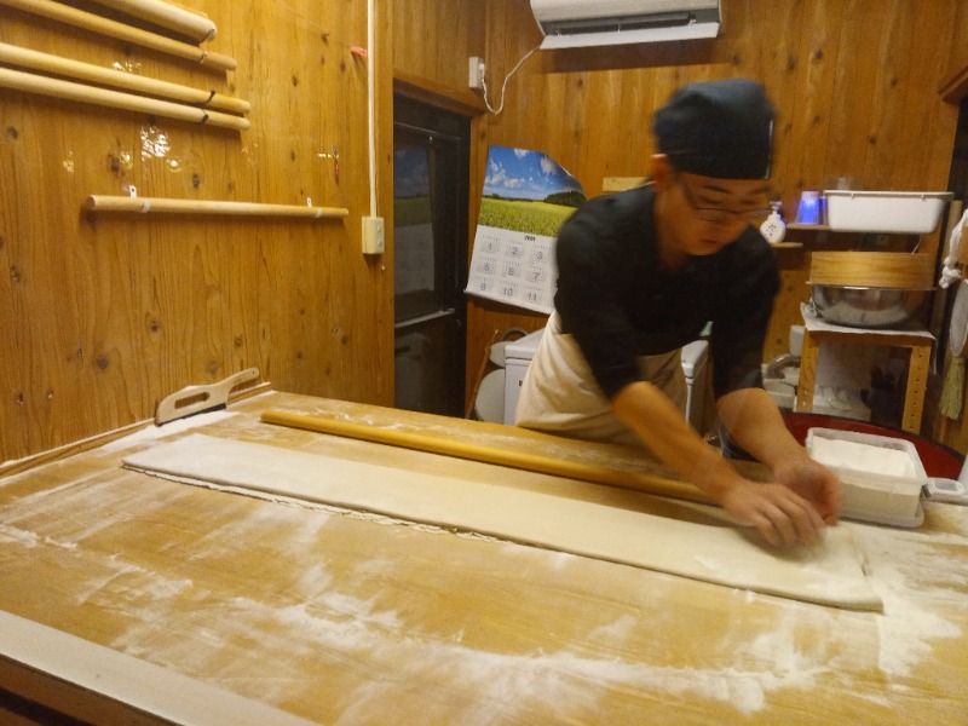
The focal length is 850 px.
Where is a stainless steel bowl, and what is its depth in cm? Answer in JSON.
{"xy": [868, 305], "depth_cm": 216.8}
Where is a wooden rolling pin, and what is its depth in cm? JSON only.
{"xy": [494, 454], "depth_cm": 146.3}
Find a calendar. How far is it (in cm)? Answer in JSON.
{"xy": [520, 229], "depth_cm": 295.6}
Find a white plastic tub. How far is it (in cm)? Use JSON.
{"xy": [885, 211], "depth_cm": 232.0}
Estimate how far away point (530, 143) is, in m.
2.96
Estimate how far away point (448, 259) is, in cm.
300.4
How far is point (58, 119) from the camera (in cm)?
142.8
